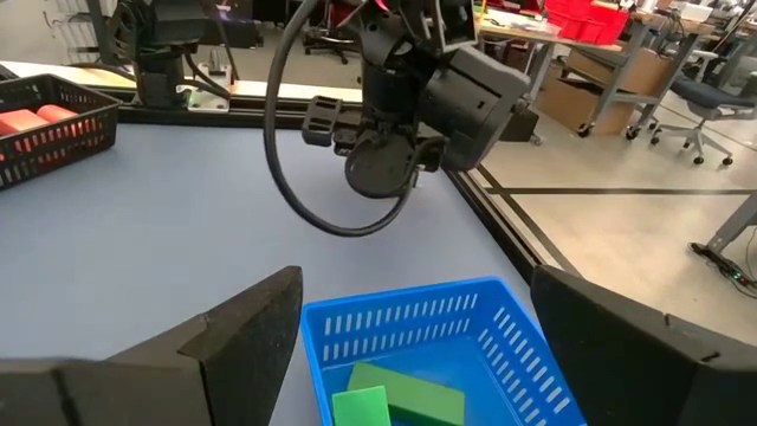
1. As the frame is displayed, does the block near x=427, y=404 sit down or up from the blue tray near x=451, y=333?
Down
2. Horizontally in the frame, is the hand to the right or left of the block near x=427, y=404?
Left
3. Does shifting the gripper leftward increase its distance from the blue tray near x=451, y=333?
Yes
